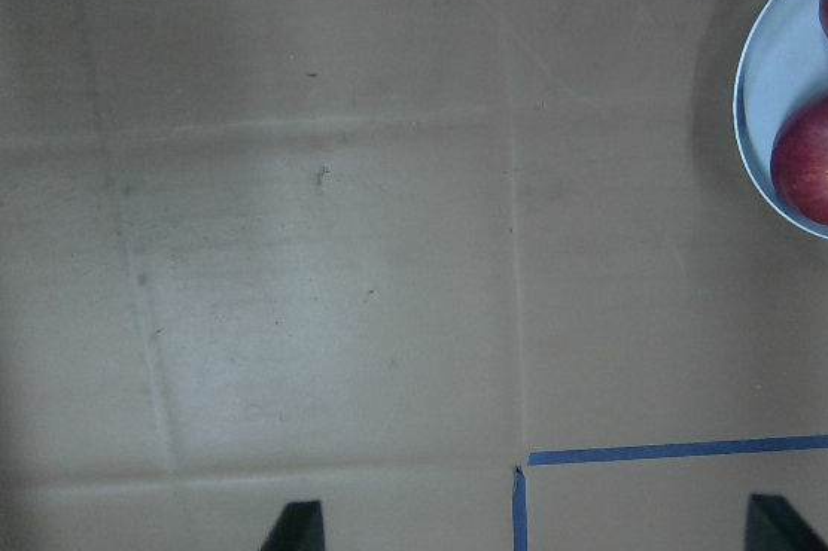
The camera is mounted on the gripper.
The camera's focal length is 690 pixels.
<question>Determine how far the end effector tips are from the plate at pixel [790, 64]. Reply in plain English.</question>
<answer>Measured from the fingertips, the plate at pixel [790, 64] is 0.362 m away.</answer>
